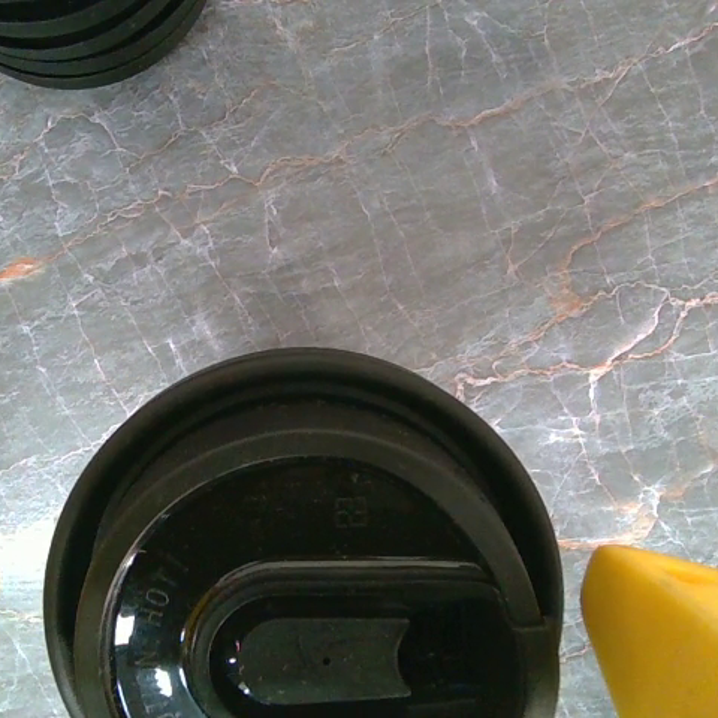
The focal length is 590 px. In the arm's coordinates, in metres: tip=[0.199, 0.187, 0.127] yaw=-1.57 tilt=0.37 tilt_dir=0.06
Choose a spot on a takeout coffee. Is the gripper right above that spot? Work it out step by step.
Takeout coffee: at (299, 509)
Going straight down, the gripper lands at: (292, 574)
Offset right in the picture ≈ 0.002 m
Offset up in the picture ≈ 0.014 m
Picture right, in the arm's axes = (cos(yaw), sin(yaw)) = (cos(-1.57), sin(-1.57)) = (0.001, -1.000)
Picture up, in the arm's axes = (-sin(yaw), cos(yaw)) = (1.000, 0.001)
Move = offset right × picture right + offset up × picture up = 0.002 × (0.001, -1.000) + 0.014 × (1.000, 0.001) = (0.014, -0.002) m
Target = tip + move = (0.199, 0.187) + (0.014, -0.002) = (0.213, 0.185) m
Length of the move = √(0.014² + (-0.002)²) = 0.014 m
Lined up (within 0.02 m)? 0.014 < 0.02, so yes
